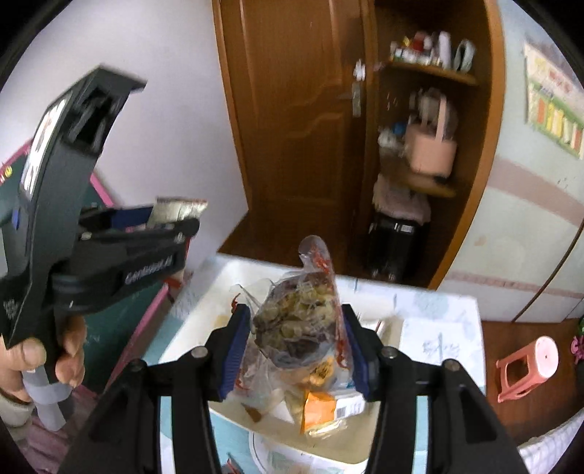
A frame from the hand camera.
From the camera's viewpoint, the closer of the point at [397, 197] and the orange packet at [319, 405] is the orange packet at [319, 405].
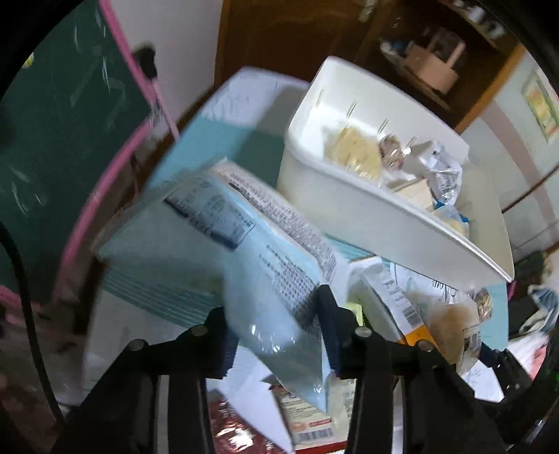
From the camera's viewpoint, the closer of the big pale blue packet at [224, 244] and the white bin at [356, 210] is the big pale blue packet.
